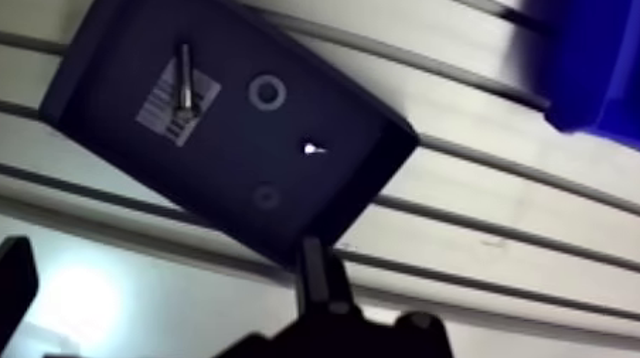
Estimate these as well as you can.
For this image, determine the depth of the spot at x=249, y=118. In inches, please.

Around 13.5 in.

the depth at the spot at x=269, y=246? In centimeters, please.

Around 37.3 cm.

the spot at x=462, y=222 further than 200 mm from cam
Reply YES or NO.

YES.

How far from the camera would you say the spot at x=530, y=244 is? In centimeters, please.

Around 40.4 cm.

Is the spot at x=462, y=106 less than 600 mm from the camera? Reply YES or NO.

YES.

